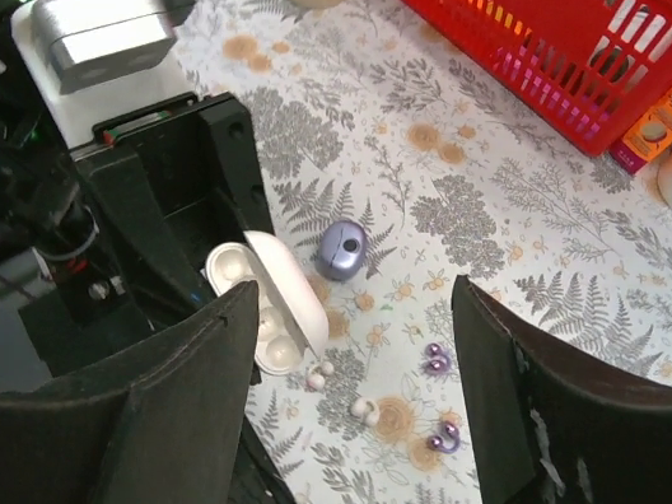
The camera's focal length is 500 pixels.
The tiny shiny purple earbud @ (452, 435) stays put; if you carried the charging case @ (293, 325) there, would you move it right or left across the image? Right.
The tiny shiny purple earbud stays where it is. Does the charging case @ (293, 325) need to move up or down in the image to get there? Down.
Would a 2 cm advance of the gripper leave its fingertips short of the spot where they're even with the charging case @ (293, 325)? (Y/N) Y.
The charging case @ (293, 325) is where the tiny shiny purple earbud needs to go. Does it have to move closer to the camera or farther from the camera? Closer.
